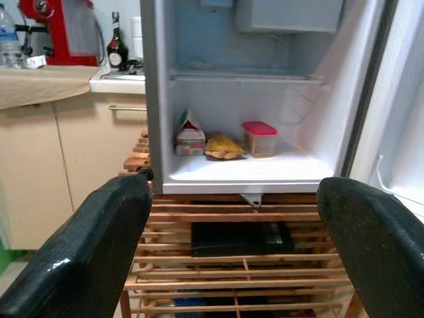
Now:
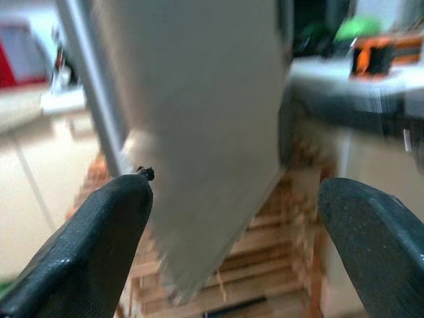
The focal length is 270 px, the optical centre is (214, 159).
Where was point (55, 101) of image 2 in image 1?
[105, 80]
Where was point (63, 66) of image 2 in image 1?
[116, 48]
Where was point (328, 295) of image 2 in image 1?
out of view
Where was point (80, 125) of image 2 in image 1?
[123, 109]
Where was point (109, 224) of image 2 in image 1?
on the gripper
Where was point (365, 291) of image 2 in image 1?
on the gripper
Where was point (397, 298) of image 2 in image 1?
on the gripper
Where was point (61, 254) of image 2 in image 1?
on the gripper
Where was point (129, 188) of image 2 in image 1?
on the gripper
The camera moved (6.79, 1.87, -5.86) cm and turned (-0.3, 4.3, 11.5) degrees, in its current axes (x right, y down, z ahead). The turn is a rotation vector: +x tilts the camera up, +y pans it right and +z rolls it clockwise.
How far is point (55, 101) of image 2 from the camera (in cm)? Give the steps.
Same point in image 1: (105, 80)
Lens distortion: small
With the camera's turn undone = (105, 80) rotated by (0.3, -4.3, -11.5) degrees = (66, 102)
Shift in x = 66 − 55 = 11 px
Pixels from centre = 66 − 214 = -148 px
Depth = (focal length × move right − pixels from centre × move ahead) ÷ shift = (270 × 6.79 − (-148) × (-5.86)) ÷ 11 = (1833.3 − 867.28) ÷ 11 = 966.02 ÷ 11 = 87.8 cm
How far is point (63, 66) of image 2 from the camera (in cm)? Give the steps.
Same point in image 1: (116, 48)
Lens distortion: small
With the camera's turn undone = (116, 48) rotated by (0.3, -4.3, -11.5) degrees = (71, 67)
Shift in x = 71 − 63 = 8 px, too small to triangulate
Depth by eye ≈ 122.0 cm
